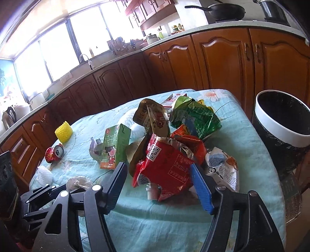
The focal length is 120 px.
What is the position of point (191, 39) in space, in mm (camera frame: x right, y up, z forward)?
(243, 671, 633)

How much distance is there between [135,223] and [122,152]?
0.120m

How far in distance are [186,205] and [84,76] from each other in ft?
4.845

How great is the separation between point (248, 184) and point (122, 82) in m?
1.497

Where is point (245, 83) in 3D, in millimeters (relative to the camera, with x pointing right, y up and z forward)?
(529, 301, 531)

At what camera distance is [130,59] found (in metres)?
1.242

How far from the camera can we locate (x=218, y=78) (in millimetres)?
690

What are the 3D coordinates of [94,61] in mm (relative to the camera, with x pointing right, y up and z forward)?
(-920, 1041, 1346)

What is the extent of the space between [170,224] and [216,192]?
0.078 metres

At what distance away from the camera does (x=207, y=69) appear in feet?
2.364

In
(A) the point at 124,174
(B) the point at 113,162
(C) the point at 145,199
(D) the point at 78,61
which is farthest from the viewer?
(D) the point at 78,61

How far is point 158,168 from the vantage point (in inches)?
4.59

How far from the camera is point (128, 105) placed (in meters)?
0.458

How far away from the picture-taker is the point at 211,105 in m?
0.271

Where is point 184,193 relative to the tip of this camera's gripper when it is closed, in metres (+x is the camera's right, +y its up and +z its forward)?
(0.032, -0.039, 0.004)

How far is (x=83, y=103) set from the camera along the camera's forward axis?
1178 millimetres

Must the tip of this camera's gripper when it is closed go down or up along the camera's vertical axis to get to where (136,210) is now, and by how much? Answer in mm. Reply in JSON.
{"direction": "down", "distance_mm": 67}

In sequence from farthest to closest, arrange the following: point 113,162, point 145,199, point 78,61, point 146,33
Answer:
1. point 146,33
2. point 78,61
3. point 113,162
4. point 145,199

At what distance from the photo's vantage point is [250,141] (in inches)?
6.00

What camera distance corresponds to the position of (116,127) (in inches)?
8.25

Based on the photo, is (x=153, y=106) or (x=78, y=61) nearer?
(x=153, y=106)

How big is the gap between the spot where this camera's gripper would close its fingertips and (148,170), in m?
0.016

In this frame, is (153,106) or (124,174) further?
(153,106)

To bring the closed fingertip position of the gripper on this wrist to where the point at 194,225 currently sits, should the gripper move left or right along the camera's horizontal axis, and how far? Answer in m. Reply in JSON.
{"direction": "right", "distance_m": 0.040}

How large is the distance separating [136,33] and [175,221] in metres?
2.348

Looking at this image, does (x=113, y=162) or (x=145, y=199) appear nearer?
(x=145, y=199)

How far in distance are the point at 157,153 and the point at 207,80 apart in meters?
0.876
